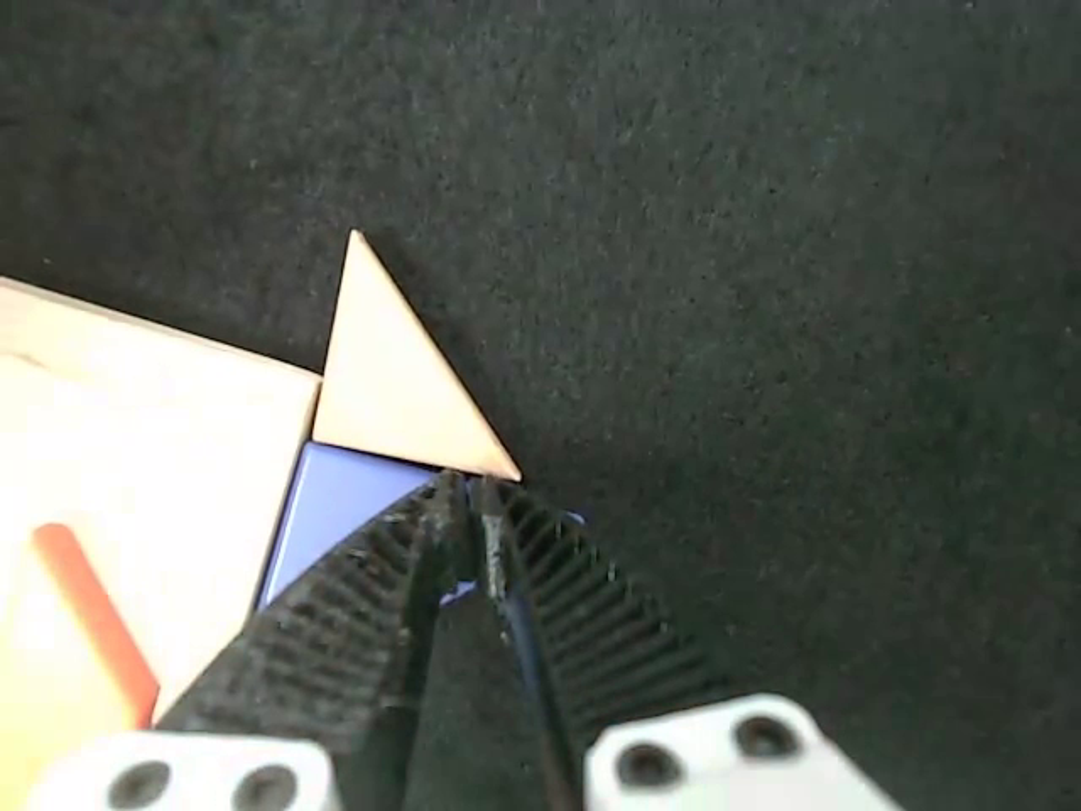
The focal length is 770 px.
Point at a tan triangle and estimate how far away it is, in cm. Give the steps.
Pixel: (396, 401)
Endpoints: (314, 437), (440, 352)
Size in pixels = sqrt((440 - 314)**2 + (437 - 352)**2) = 152 px
Real size ~ 2.5 cm
Depth = focal length * real size / size in pixels = 770 * 2.5 / 152 = 12.7 cm
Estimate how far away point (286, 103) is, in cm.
13.0
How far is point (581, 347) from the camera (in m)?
0.133
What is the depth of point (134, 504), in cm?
13.2
